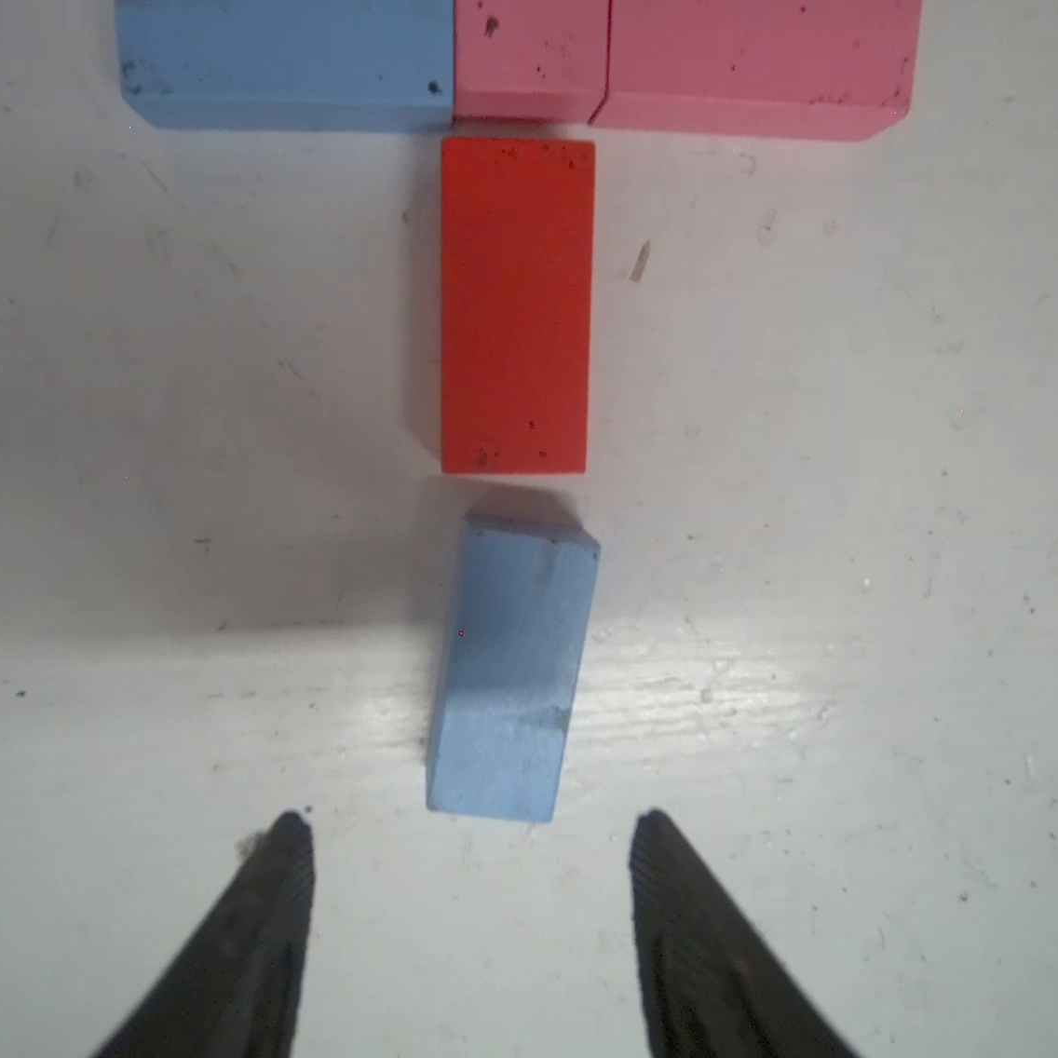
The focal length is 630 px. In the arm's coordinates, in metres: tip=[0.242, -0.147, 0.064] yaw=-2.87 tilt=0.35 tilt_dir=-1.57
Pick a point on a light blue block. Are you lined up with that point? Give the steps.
Light blue block: at (513, 666)
Going straight down, the gripper lands at: (450, 712)
Error right in the picture ≈ 0.014 m
Error up in the picture ≈ 0.010 m
Picture right, in the arm's axes = (cos(yaw), sin(yaw)) = (cos(-2.87), sin(-2.87)) = (-0.963, -0.268)
Picture up, in the arm's axes = (-sin(yaw), cos(yaw)) = (0.268, -0.963)
Move = error right × picture right + error up × picture up = 0.014 × (-0.963, -0.268) + 0.010 × (0.268, -0.963) = (-0.011, -0.013) m
Target = tip + move = (0.242, -0.147) + (-0.011, -0.013) = (0.231, -0.160) m
Length of the move = √((-0.011)² + (-0.013)²) = 0.017 m
Lined up (within 0.02 m)? 0.017 < 0.02, so yes
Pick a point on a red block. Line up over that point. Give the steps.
Red block: at (515, 302)
Going straight down, the gripper lands at: (450, 712)
Error right in the picture ≈ 0.014 m
Error up in the picture ≈ 0.080 m
Picture right, in the arm's axes = (cos(yaw), sin(yaw)) = (cos(-2.87), sin(-2.87)) = (-0.963, -0.268)
Picture up, in the arm's axes = (-sin(yaw), cos(yaw)) = (0.268, -0.963)
Move = error right × picture right + error up × picture up = 0.014 × (-0.963, -0.268) + 0.080 × (0.268, -0.963) = (0.008, -0.081) m
Target = tip + move = (0.242, -0.147) + (0.008, -0.081) = (0.250, -0.228) m
Length of the move = √(0.008² + (-0.081)²) = 0.081 m
Lined up before the move (within 0.02 m)? 0.081 ≥ 0.02, so no
